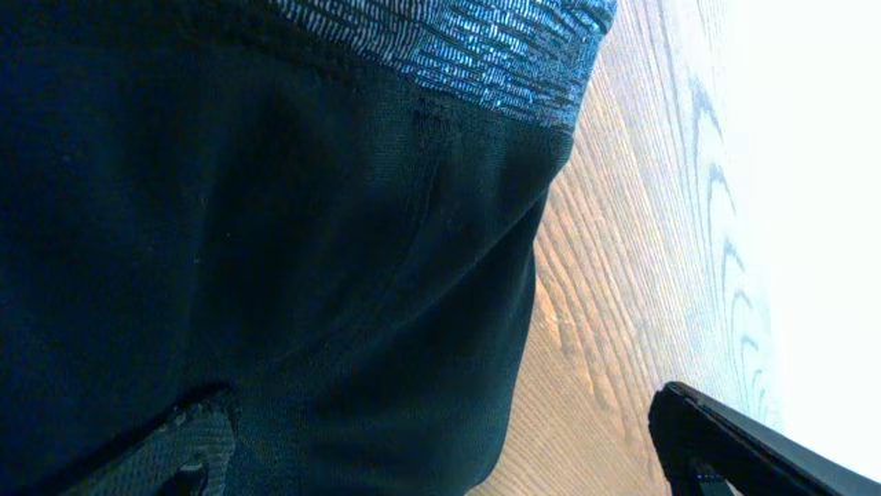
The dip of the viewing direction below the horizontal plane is 48°.
